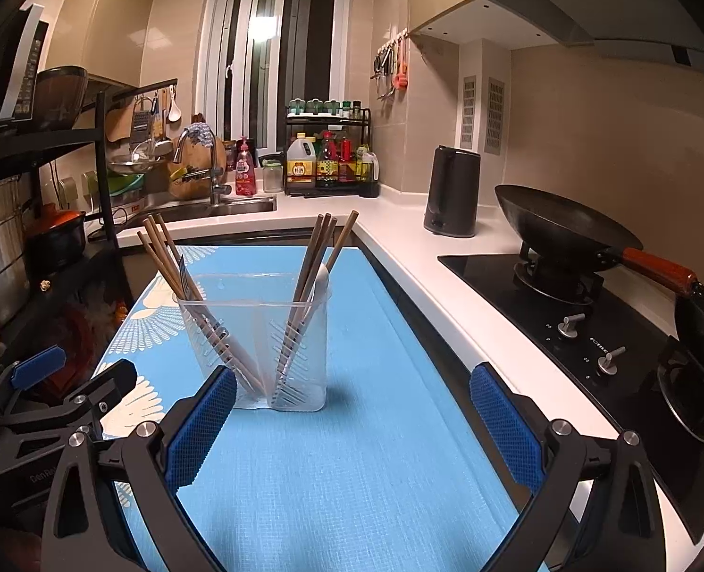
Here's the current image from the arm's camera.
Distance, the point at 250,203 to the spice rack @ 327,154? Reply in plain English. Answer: Close to 40.2 cm.
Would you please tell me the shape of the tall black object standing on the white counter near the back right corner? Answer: Roughly cylindrical
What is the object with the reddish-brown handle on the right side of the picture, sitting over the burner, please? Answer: A black wok
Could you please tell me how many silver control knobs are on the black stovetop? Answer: There are two silver control knobs on the stovetop.
